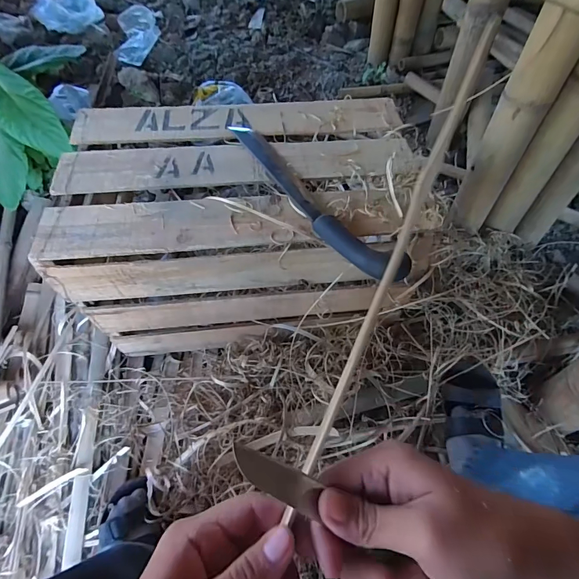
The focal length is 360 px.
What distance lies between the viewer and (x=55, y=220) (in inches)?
20.71

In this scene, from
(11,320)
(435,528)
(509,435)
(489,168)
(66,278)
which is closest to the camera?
(435,528)

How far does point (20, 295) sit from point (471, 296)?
3.406 feet

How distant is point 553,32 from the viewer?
0.541 meters

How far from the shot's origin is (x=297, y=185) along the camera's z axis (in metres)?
0.572

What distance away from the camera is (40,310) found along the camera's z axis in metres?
0.844

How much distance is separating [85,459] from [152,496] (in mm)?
165

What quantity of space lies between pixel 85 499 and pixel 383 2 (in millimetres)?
1656

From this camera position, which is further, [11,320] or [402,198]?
[11,320]

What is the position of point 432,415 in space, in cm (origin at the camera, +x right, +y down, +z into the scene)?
(27.4, 24.1, 68.8)

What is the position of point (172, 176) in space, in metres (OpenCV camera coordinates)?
(-0.188, -0.181, 0.576)

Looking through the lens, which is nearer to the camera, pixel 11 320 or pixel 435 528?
pixel 435 528

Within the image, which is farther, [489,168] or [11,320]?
[11,320]

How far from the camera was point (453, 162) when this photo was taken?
3.789 ft

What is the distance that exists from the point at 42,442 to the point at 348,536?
0.733 metres

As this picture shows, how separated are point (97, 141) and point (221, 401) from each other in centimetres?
52.8

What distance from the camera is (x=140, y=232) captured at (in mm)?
524

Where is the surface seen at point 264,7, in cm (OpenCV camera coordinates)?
(-11.3, -126.3, 161.0)

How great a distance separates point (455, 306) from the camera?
0.714 m

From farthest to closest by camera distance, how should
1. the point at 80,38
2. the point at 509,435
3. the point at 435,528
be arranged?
the point at 80,38
the point at 509,435
the point at 435,528

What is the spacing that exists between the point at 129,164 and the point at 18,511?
0.637 m

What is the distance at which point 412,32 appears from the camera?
4.318 ft

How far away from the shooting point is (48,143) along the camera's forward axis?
0.825m
